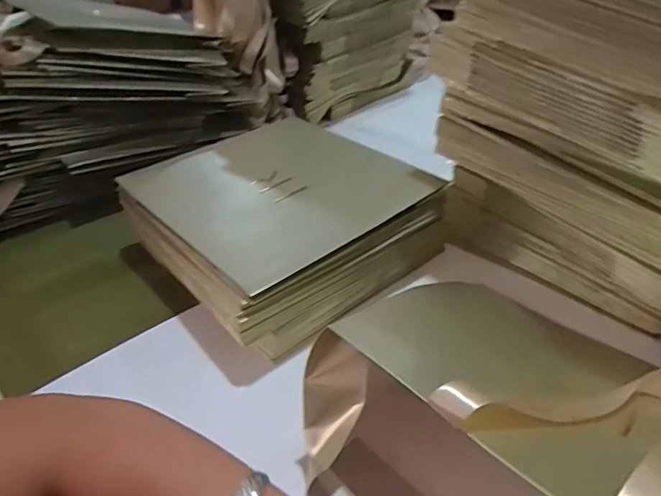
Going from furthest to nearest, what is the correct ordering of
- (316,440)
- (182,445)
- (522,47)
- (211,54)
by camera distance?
(211,54), (522,47), (316,440), (182,445)

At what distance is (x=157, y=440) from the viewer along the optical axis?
295 millimetres

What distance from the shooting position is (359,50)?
1.01 meters

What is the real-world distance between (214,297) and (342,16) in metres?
0.67

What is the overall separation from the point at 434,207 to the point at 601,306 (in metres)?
0.21

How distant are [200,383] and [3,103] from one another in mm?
448

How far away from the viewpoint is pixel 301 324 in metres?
0.53

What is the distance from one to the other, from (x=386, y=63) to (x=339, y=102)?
0.15 m

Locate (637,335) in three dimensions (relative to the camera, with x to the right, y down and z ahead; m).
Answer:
(0.333, 0.095, 0.544)

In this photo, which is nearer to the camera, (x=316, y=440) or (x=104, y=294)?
(x=316, y=440)

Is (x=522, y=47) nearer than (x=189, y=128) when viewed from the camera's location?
Yes

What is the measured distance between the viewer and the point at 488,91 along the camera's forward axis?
0.52 m

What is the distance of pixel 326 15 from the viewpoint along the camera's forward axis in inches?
35.73

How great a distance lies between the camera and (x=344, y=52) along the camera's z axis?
3.209 feet

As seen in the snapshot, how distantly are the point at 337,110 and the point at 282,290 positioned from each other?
0.66 meters

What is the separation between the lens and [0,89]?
2.157 ft

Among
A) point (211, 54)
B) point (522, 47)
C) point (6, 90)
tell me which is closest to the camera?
point (522, 47)

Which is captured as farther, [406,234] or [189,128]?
[189,128]

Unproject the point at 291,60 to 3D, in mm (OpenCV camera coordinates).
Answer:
(-74, -356, 949)

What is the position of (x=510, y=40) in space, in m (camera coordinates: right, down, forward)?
(0.181, -0.209, 0.503)

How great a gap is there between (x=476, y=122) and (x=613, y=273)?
22.3 cm

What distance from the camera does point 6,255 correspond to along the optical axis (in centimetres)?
65.5

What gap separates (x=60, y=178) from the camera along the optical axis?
27.92 inches
